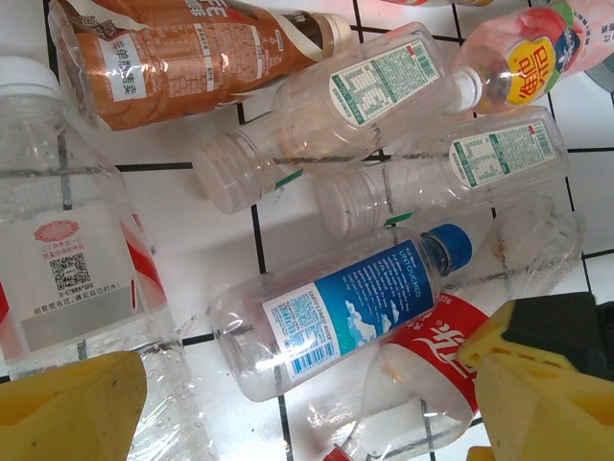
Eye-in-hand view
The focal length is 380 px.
Input: I'm trying to tell which is farther from the camera, the blue-label bottle @ column 345, row 312 or point column 344, row 218.
Options: point column 344, row 218 | the blue-label bottle @ column 345, row 312
Output: point column 344, row 218
Input: Please tell me the depth of the brown bottle @ column 191, row 53 as seen from the camera.
Options: 8.6 centimeters | 17.4 centimeters
Output: 17.4 centimeters
Input: How far into the scene is point column 387, row 77, counting from the camera?
Options: 7.3 centimeters | 12.4 centimeters | 21.2 centimeters
Output: 21.2 centimeters
Input: Point column 95, row 427 and point column 462, row 136: which is further from the camera?
Options: point column 462, row 136 | point column 95, row 427
Output: point column 462, row 136
